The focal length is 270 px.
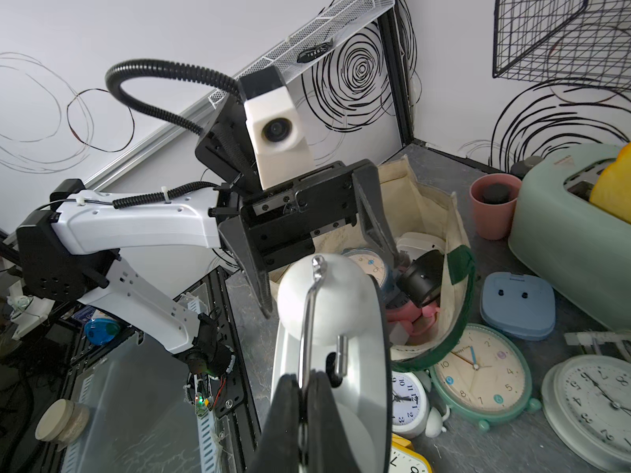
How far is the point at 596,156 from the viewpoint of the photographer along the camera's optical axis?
38.6cm

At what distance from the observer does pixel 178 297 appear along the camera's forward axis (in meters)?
0.820

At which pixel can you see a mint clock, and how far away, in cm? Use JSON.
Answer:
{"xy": [480, 367], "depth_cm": 38.8}

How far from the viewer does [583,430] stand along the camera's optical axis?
31.4 cm

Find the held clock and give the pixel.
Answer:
(323,302)

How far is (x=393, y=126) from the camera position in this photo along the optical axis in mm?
862

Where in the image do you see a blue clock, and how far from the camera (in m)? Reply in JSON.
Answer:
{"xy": [517, 304], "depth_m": 0.424}

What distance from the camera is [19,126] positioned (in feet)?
1.578

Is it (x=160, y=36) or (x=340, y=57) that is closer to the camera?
(x=160, y=36)

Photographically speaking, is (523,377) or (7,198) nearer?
(523,377)

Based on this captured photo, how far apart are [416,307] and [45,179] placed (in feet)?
2.596

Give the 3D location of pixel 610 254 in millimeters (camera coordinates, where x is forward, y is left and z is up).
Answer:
(333, -349, -20)

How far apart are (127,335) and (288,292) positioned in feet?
3.065

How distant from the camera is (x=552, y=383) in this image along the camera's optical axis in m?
0.366

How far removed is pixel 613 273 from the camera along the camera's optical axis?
341mm

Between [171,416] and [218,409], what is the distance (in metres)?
0.133

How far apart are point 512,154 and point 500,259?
26.6 centimetres

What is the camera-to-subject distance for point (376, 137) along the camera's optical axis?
855 millimetres

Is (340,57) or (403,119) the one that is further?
(403,119)

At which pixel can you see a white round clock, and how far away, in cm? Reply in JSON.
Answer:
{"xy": [614, 408], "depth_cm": 32.4}

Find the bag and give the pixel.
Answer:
(422,204)

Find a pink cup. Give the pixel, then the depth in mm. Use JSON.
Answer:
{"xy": [493, 209], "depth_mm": 475}

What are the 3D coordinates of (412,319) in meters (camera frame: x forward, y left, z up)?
(0.475, -0.168, -0.136)
